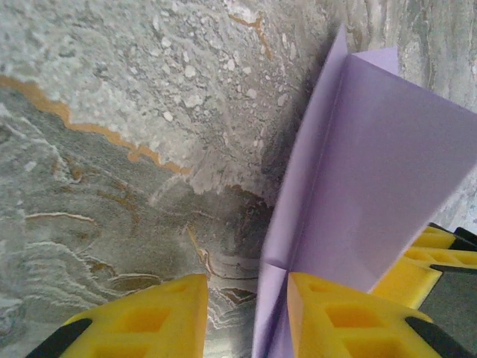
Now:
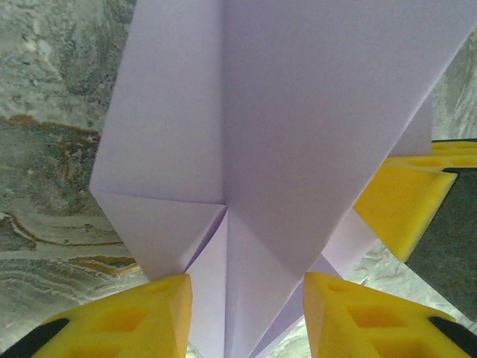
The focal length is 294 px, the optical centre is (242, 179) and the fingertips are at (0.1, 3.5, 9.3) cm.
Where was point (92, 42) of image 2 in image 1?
[280, 142]
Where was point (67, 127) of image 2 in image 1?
[252, 194]
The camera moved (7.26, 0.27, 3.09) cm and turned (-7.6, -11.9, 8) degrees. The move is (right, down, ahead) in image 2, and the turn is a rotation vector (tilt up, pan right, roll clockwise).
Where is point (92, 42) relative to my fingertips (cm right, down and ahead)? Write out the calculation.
Same point in image 1: (280, 142)
Lens distortion: small
With the camera's turn undone = (280, 142) rotated by (7.6, 11.9, -8) degrees = (338, 89)
Parallax in x = 338 - 92 = 246 px
Pixels from centre = 338 - 242 = 96 px
Depth = (focal length × move right - pixels from centre × move ahead) / parallax = (294 × 7.26 - 96 × 3.09) / 246 = (2134.44 - 296.64) / 246 = 1837.8 / 246 = 7.5 cm
Right of the camera = (x - centre x) × depth / focal length = (92 - 242) × 7.5 / 294 = -3.8 cm
Down from the camera = (y - centre y) × depth / focal length = (42 - 179) × 7.5 / 294 = -3.5 cm
From the fingertips = (right, down, depth) - fingertips = (-3.8, -3.5, 7.5) - (0.1, 3.5, 9.3) = (-3.9, -7.0, -1.8) cm
Between the fingers? no
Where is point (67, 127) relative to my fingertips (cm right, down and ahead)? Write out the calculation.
Same point in image 1: (252, 194)
Lens distortion: small
With the camera's turn undone = (252, 194) rotated by (7.6, 11.9, -8) degrees = (314, 149)
Parallax in x = 314 - 67 = 247 px
Pixels from centre = 314 - 242 = 72 px
Depth = (focal length × move right - pixels from centre × move ahead) / parallax = (294 × 7.26 - 72 × 3.09) / 247 = (2134.44 - 222.48) / 247 = 1911.96 / 247 = 7.7 cm
Right of the camera = (x - centre x) × depth / focal length = (67 - 242) × 7.7 / 294 = -4.6 cm
Down from the camera = (y - centre y) × depth / focal length = (127 - 179) × 7.7 / 294 = -1.4 cm
From the fingertips = (right, down, depth) - fingertips = (-4.6, -1.4, 7.7) - (0.1, 3.5, 9.3) = (-4.7, -4.9, -1.6) cm
Between the fingers? no
